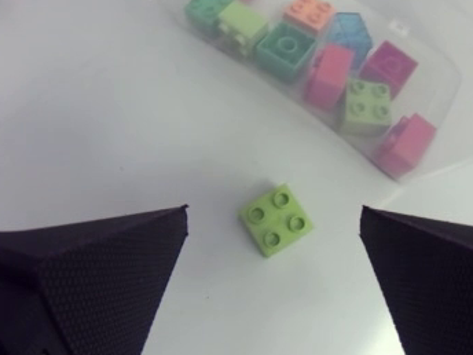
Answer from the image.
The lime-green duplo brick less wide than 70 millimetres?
Yes.

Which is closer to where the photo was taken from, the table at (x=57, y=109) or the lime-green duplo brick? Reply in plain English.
The lime-green duplo brick is the nearer one.

